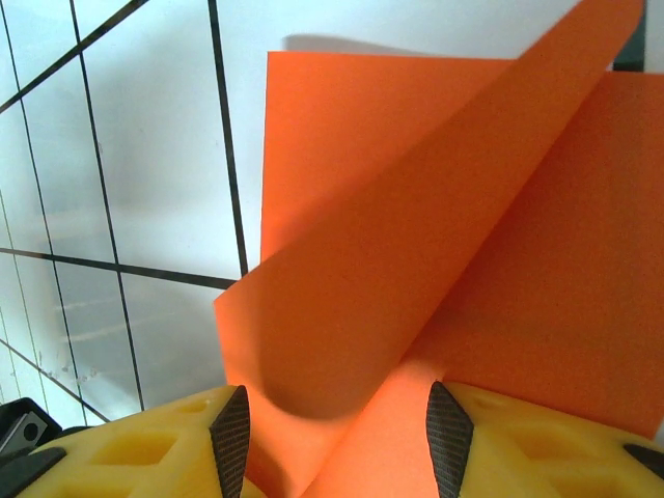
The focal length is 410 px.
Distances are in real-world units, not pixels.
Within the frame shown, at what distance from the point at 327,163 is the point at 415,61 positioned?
31 mm

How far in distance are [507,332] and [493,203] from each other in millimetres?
26

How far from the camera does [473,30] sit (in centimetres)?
7.4

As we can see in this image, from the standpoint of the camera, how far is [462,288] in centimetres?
8.5

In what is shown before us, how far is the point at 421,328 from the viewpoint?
89 mm

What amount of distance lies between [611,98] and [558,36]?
0.01 meters

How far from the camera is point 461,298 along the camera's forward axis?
85mm

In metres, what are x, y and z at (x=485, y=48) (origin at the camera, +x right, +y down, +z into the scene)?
(0.028, -0.037, 0.074)

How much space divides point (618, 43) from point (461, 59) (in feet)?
0.08

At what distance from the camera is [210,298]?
14.8 cm

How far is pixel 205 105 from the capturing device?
5.08 inches

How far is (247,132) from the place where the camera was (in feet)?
0.39

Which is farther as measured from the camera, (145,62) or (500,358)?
(145,62)

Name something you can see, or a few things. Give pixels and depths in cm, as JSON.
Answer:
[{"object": "sheet", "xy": [415, 228], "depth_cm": 7.8}]

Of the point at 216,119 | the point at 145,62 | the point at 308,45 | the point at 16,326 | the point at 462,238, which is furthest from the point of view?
the point at 16,326

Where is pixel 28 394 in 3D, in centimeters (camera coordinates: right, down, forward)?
(-29.0, 13.5, 38.9)

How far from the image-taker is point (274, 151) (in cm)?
11.1
